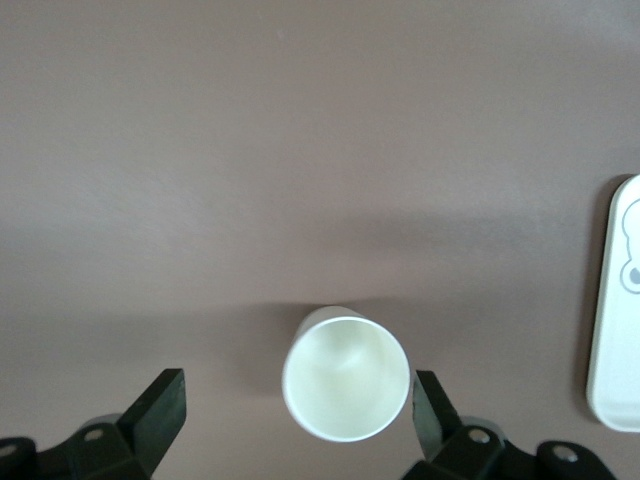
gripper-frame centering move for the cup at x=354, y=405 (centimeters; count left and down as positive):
-3, 5
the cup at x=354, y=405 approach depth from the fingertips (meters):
0.09
